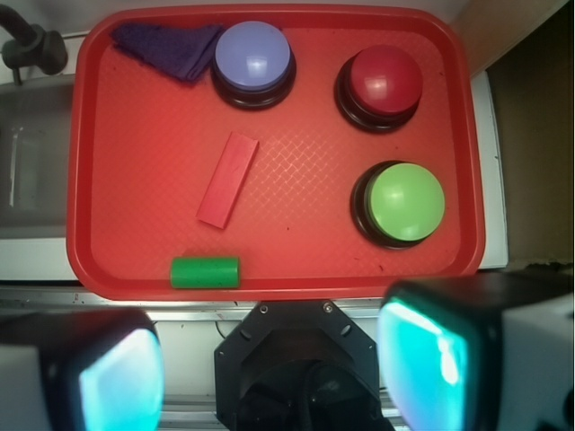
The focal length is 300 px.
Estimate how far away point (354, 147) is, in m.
0.294
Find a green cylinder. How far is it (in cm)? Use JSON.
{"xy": [206, 272], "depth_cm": 25.8}
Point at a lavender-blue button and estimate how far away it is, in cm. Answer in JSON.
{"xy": [253, 57], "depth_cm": 26.7}
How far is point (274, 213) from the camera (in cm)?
28.9
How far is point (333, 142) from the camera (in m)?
0.295
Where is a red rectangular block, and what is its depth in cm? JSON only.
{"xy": [228, 178], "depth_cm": 27.8}
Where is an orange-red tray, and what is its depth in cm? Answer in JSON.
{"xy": [99, 162], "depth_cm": 28.7}
